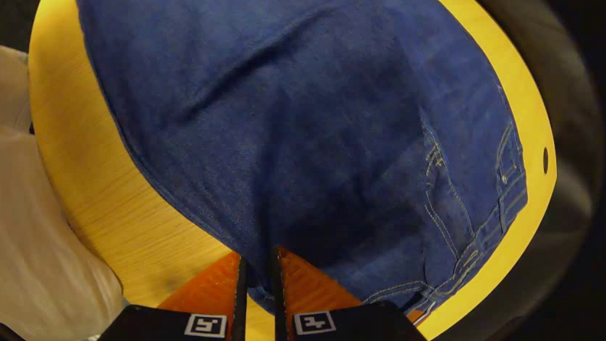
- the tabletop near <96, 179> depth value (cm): 9
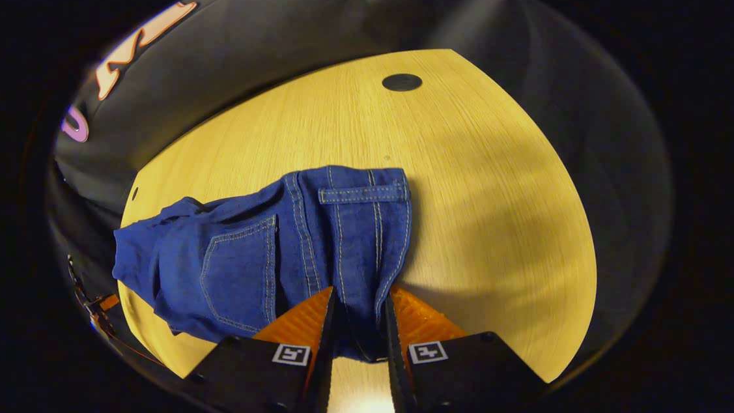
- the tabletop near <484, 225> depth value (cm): 14
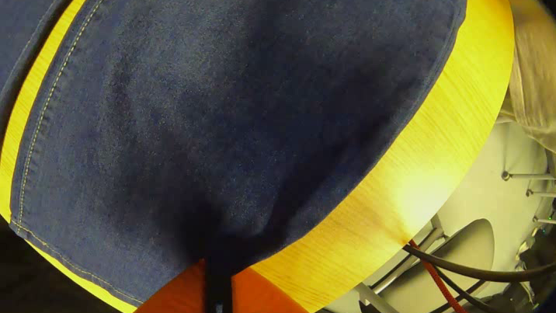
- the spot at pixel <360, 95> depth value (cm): 12
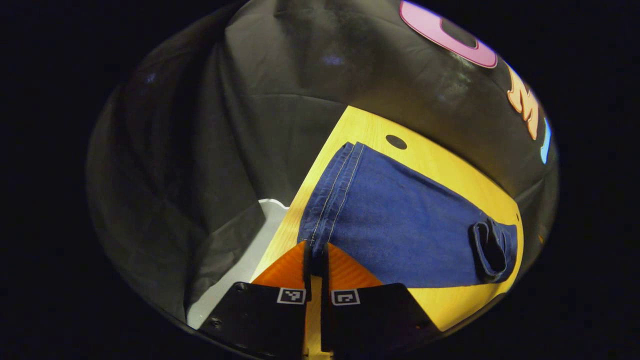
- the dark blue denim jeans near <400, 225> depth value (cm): 18
